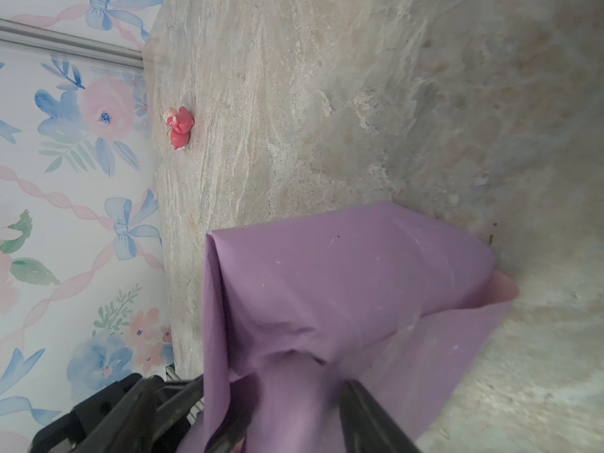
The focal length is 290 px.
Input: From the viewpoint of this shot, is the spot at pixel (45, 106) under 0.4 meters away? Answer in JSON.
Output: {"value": false}
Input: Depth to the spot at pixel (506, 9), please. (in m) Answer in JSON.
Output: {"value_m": 0.167}
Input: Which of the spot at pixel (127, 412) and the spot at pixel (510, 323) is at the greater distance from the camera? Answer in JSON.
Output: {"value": "spot at pixel (510, 323)"}
